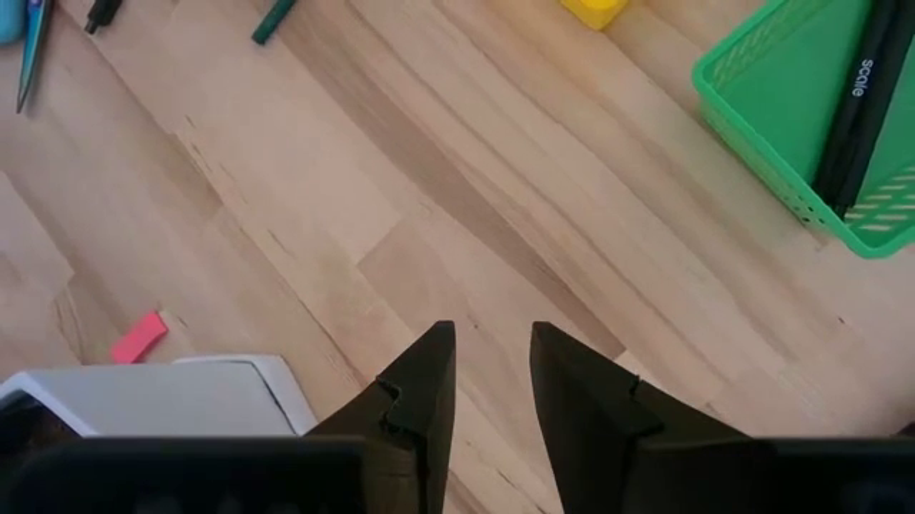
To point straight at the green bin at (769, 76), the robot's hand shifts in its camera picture up.
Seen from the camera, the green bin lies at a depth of 9.7 inches.
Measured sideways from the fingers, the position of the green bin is 6.3 inches right.
